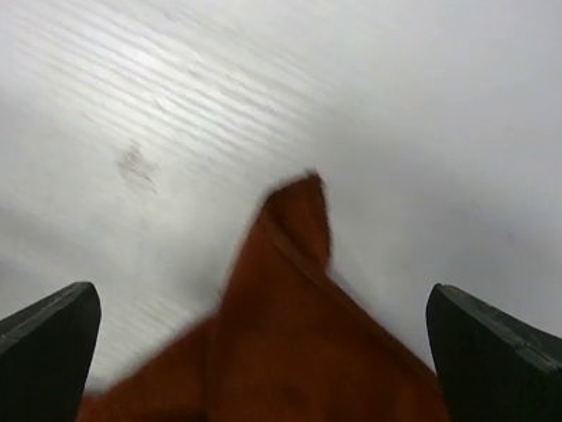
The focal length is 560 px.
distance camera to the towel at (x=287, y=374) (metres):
0.207
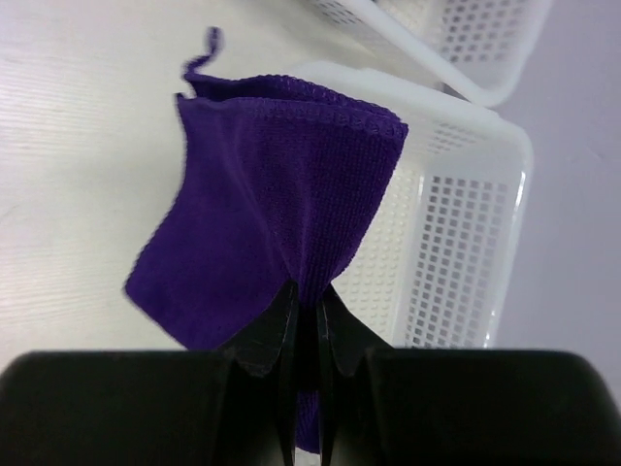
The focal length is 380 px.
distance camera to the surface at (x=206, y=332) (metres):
0.184
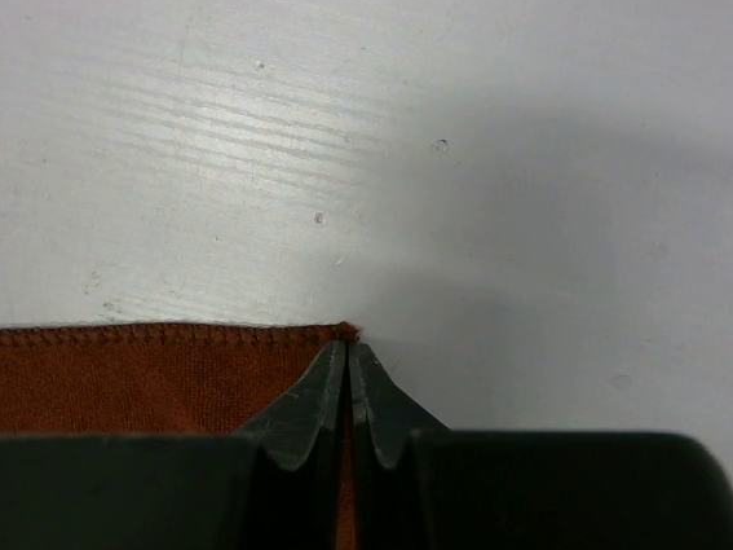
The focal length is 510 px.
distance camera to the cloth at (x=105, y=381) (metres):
0.156
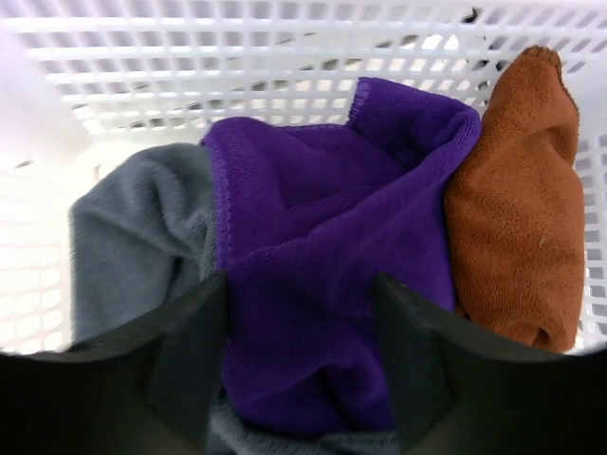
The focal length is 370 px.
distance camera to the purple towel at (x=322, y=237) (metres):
0.127
